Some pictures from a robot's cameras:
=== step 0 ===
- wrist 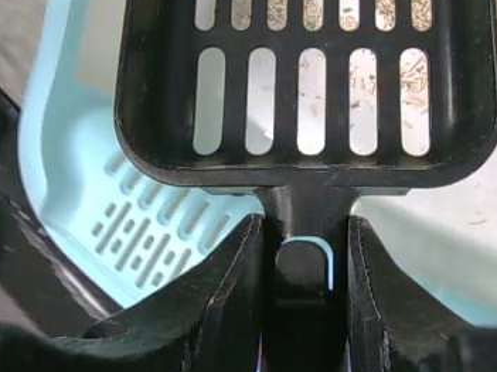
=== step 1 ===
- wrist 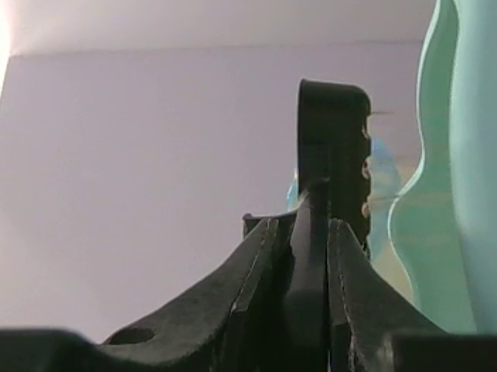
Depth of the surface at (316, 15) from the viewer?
85 centimetres
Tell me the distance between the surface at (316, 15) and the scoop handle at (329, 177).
70 centimetres
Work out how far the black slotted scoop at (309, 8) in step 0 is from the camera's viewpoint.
17 centimetres
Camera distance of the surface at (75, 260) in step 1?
92 centimetres
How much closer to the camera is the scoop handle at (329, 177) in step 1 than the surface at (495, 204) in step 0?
11 centimetres
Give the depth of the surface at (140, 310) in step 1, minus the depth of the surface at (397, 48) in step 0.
71 centimetres
